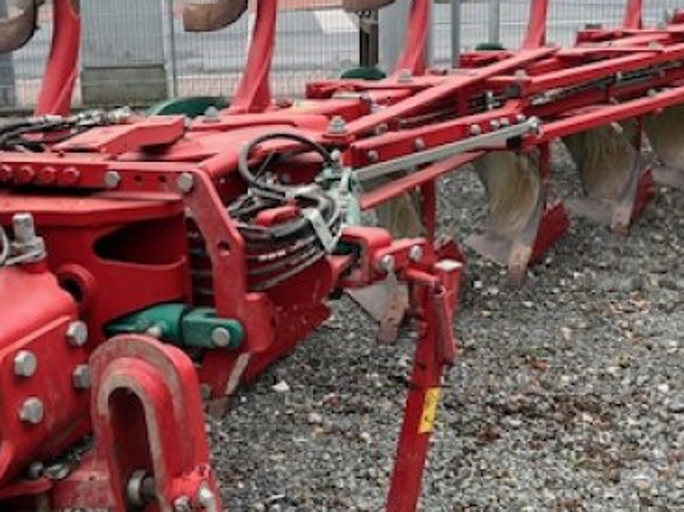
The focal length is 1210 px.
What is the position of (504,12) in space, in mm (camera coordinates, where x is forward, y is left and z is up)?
(13213, -1751, 2657)

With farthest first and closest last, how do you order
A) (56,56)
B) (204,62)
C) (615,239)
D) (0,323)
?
(204,62) > (615,239) > (56,56) > (0,323)

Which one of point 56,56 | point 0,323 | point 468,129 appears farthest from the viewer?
point 468,129

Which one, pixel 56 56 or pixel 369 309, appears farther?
pixel 369 309

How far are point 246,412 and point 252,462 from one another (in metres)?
0.36

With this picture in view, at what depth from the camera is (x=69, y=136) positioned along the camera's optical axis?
3.04 m

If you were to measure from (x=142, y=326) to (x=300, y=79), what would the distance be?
27.2 feet

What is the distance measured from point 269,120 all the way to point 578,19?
21.2 feet

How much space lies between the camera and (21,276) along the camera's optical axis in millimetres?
2471

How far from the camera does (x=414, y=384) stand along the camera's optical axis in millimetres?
2600

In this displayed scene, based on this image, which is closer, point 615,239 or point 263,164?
point 263,164

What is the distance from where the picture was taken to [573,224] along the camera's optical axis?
6268 millimetres

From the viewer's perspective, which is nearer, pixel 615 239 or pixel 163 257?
pixel 163 257

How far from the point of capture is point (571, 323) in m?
4.98

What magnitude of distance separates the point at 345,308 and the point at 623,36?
89.1 inches

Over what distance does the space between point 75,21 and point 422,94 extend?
156 centimetres

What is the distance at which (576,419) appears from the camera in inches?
162

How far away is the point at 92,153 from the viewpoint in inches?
111

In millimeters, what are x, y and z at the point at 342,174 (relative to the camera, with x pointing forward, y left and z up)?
(2962, 1, 202)

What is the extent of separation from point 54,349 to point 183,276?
0.41 metres

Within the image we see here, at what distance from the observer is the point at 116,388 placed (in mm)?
2172

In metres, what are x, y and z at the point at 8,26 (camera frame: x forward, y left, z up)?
(3.41, 0.97, 0.67)

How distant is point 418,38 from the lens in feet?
17.3
